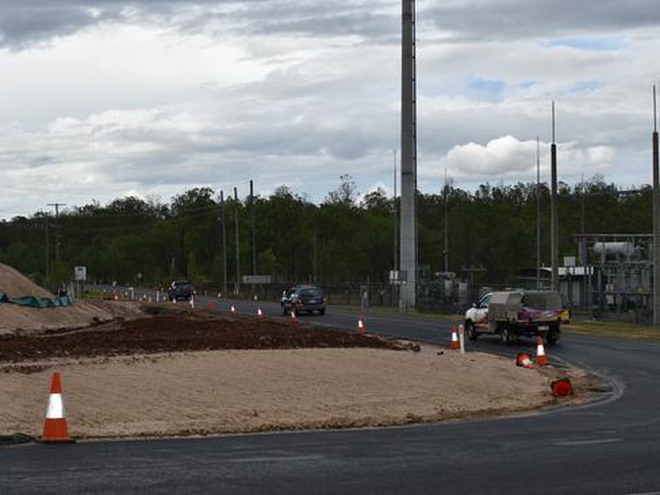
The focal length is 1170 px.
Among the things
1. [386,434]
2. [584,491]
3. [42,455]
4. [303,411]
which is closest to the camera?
[584,491]

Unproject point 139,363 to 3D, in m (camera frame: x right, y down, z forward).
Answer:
(-4.49, 2.73, 27.55)

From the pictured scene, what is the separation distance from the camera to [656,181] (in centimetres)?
5103

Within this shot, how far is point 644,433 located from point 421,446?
388 centimetres

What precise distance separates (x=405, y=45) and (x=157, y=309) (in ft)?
76.9

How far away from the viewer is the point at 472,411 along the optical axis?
21793 mm

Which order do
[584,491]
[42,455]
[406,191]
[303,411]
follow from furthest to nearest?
1. [406,191]
2. [303,411]
3. [42,455]
4. [584,491]

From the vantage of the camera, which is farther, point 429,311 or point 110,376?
point 429,311

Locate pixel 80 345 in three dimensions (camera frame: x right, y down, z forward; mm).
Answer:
(-7483, 2941, 34915)

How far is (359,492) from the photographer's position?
11.2m

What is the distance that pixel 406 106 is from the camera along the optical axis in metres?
73.2

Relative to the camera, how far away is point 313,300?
6843cm

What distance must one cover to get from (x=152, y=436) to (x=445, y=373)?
13.0 metres

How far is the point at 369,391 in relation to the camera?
24467mm

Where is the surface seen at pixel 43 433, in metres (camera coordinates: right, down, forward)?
(-3.87, 2.52, 15.76)

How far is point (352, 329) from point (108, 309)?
2439 cm

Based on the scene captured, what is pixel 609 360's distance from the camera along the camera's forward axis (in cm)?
3466

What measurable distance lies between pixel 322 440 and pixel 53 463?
443 centimetres

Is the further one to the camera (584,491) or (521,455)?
(521,455)

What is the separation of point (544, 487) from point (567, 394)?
43.0 ft

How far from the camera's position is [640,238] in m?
75.8

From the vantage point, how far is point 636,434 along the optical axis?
1706cm

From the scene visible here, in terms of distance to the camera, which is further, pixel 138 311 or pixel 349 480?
pixel 138 311
